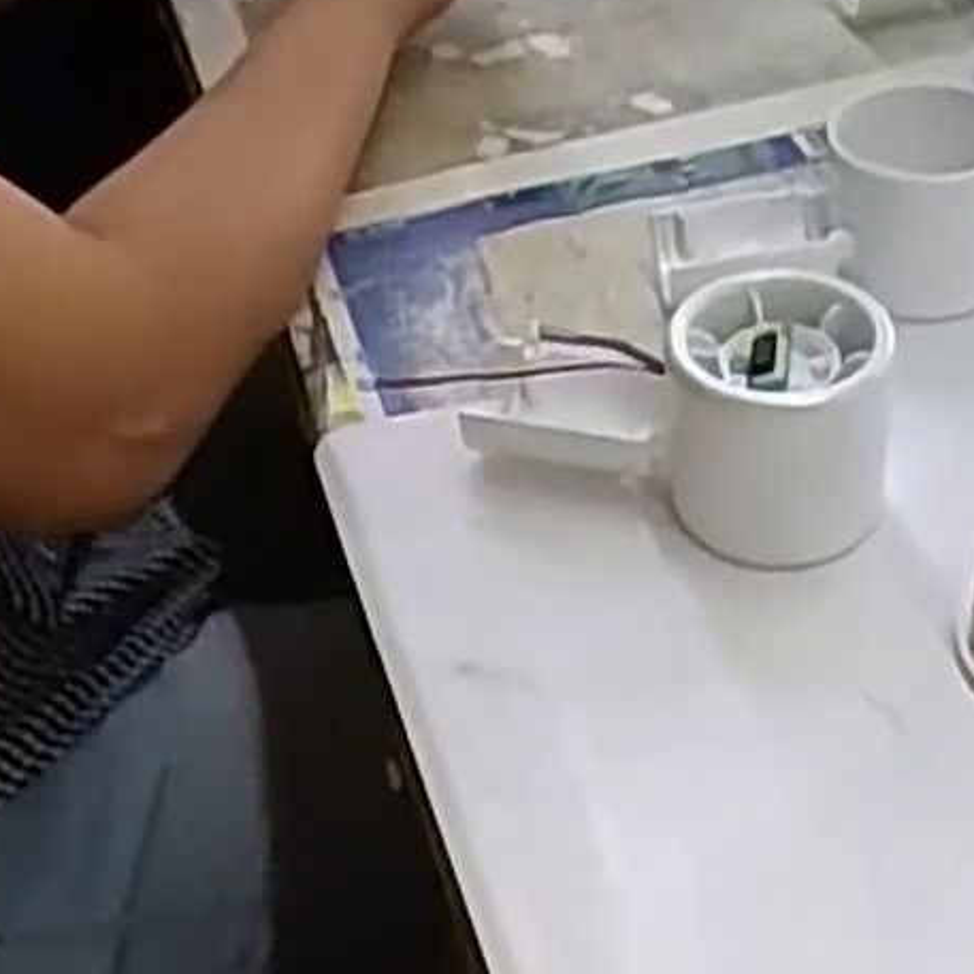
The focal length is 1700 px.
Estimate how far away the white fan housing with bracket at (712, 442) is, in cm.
45.5
